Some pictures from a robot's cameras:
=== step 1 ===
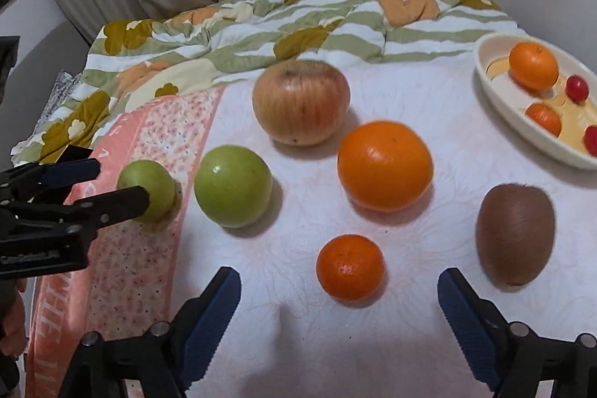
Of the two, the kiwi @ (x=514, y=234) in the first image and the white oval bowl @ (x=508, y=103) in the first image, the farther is the white oval bowl.
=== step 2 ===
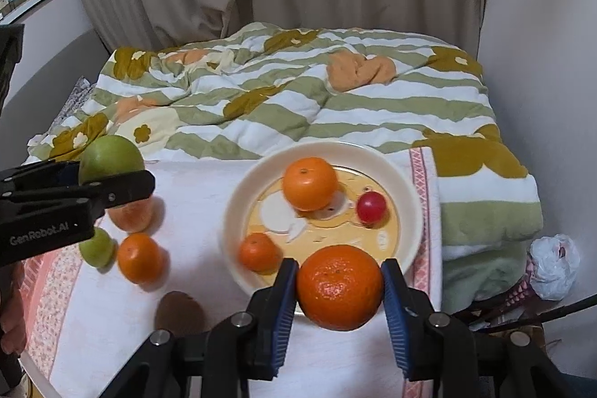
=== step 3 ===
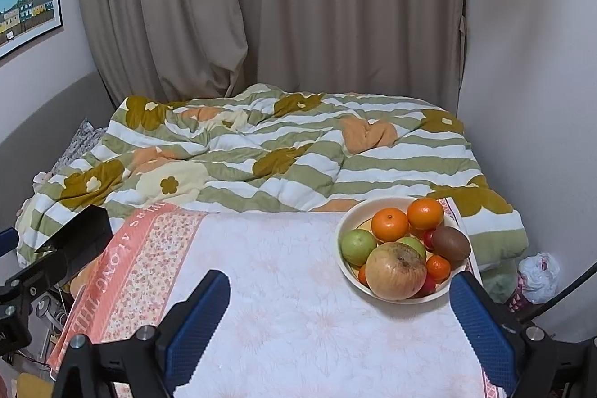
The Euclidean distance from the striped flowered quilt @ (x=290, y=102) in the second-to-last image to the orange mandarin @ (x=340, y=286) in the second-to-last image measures 65.4 cm.
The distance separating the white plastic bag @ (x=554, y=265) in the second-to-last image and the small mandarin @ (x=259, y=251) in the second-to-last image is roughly 63.4 cm.
